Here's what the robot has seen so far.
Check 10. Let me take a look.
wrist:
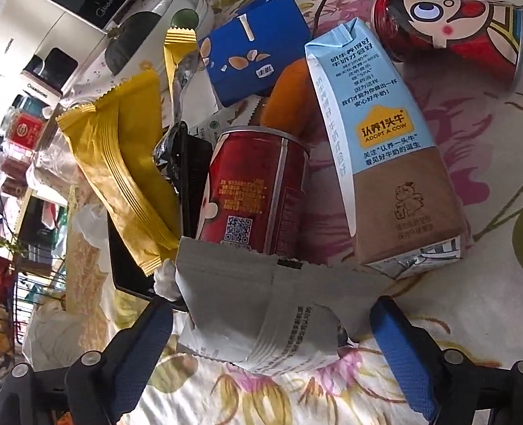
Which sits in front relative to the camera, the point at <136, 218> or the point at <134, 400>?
point at <134, 400>

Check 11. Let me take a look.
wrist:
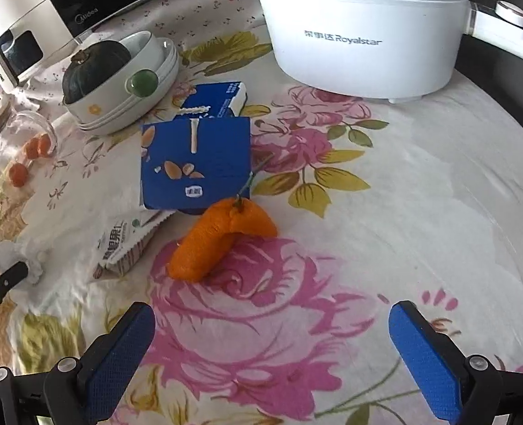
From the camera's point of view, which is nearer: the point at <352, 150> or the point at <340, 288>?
point at <340, 288>

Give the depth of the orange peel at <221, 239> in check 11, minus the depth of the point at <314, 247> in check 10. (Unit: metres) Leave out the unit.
0.033

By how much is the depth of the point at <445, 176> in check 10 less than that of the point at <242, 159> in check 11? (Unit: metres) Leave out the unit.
0.137

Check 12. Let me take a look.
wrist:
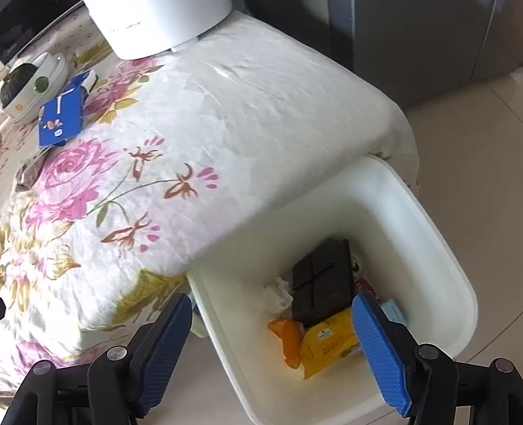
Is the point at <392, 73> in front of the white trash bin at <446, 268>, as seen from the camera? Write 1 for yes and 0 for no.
0

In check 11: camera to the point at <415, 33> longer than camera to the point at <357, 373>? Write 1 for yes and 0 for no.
1

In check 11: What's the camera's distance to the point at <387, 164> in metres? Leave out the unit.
0.208

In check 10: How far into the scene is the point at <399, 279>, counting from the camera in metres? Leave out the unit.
0.111

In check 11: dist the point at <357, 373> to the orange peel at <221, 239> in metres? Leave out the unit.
0.117

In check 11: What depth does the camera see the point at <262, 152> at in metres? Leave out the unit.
0.242

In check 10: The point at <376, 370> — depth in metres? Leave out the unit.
0.103

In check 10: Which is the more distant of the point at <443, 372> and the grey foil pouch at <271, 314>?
grey foil pouch at <271, 314>

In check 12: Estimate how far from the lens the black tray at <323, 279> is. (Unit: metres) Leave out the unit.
0.389

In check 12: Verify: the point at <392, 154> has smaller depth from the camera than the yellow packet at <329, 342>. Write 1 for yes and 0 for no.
1

